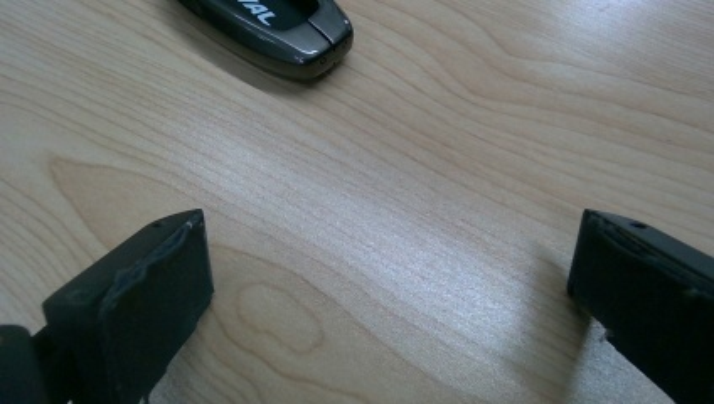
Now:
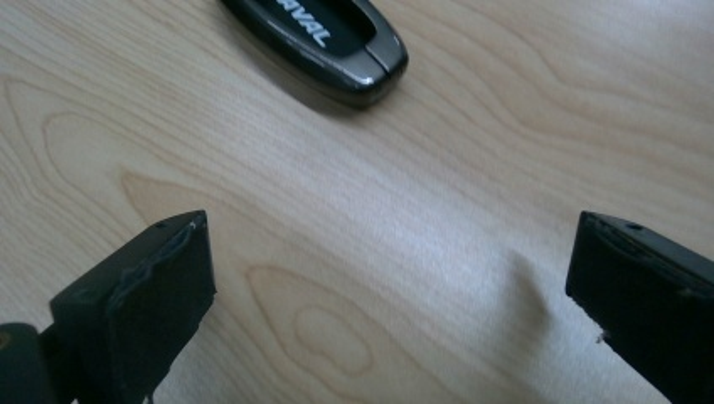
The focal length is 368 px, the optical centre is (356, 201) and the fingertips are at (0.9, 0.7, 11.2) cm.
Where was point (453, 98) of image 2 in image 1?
[402, 72]
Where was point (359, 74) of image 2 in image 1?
[303, 47]
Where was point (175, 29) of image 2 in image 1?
[117, 19]
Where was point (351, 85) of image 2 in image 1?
[295, 57]
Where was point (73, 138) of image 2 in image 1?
out of view
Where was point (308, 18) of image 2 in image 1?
[253, 1]
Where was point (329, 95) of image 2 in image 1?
[274, 72]
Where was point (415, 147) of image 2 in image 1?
[365, 119]
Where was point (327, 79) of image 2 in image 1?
[271, 54]
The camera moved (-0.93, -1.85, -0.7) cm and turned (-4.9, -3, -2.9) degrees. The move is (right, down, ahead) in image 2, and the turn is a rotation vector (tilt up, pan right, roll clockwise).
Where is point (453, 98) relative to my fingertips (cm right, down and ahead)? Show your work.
In image 1: (402, 72)
Lens distortion: small
With the camera's turn undone = (402, 72) rotated by (4.9, 3, 2.9) degrees = (431, 37)
Shift in y = 37 − 98 = -61 px
Pixels from centre = 37 − 201 = -164 px
Depth = (focal length × move down − pixels from centre × move ahead) / shift = (368 × (-1.85) − (-164) × (-0.7)) / (-61) = (-680.8 − 114.8) / (-61) = -795.6 / (-61) = 13.0 cm
Right of the camera = (x − centre x) × depth / focal length = (453 − 356) × 13.0 / 368 = 3.4 cm
Down from the camera = (y − centre y) × depth / focal length = (98 − 201) × 13.0 / 368 = -3.6 cm
From the fingertips = (right, down, depth) − fingertips = (3.4, -3.6, 13.0) − (0.9, 0.7, 11.2) = (2.5, -4.3, 1.8) cm
Between the fingers? no
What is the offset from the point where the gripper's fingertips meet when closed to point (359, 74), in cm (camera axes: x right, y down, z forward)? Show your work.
In image 1: (303, 47)
Lens distortion: small
With the camera's turn undone = (303, 47) rotated by (4.9, 3, 2.9) degrees = (330, 7)
Shift in y = 7 − 74 = -67 px
Pixels from centre = 7 − 201 = -194 px
Depth = (focal length × move down − pixels from centre × move ahead) / shift = (368 × (-1.85) − (-194) × (-0.7)) / (-67) = (-680.8 − 135.8) / (-67) = -816.6 / (-67) = 12.2 cm
Right of the camera = (x − centre x) × depth / focal length = (359 − 356) × 12.2 / 368 = 0.1 cm
Down from the camera = (y − centre y) × depth / focal length = (74 − 201) × 12.2 / 368 = -4.2 cm
From the fingertips = (right, down, depth) − fingertips = (0.1, -4.2, 12.2) − (0.9, 0.7, 11.2) = (-0.8, -4.9, 1.0) cm
Between the fingers? no
